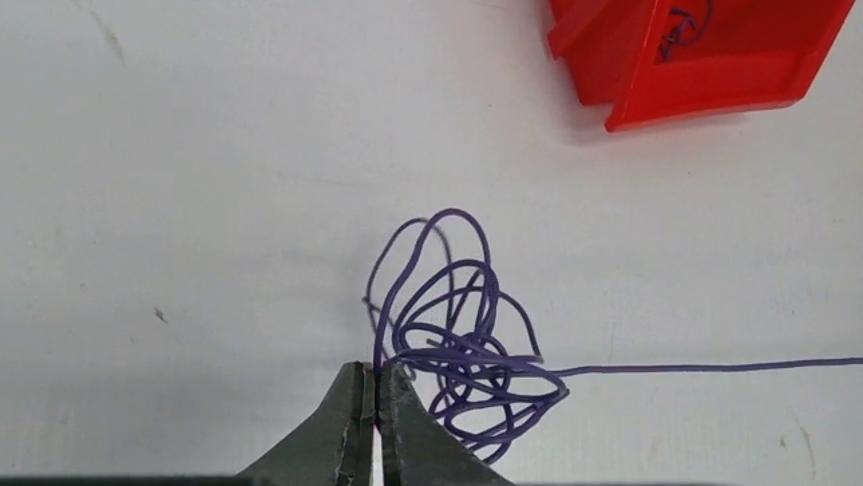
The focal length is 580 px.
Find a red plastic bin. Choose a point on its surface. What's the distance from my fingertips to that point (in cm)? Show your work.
Where the fingertips would meet: at (379, 378), depth ≈ 14.9 cm
Red plastic bin: at (749, 66), depth ≈ 27.2 cm
Ahead = object depth − fingertip depth = 27.2 − 14.9 = 12.3 cm
Right of the fingertips ≈ 17.4 cm
Down from the fingertips ≈ -13.2 cm
Straight-line distance = √(ahead² + right² + down²) = √(12.3² + 17.4² + (-13.2)²) = 25.1 cm
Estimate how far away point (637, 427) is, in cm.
27.1
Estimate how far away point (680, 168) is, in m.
0.307
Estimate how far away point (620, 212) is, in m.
0.292
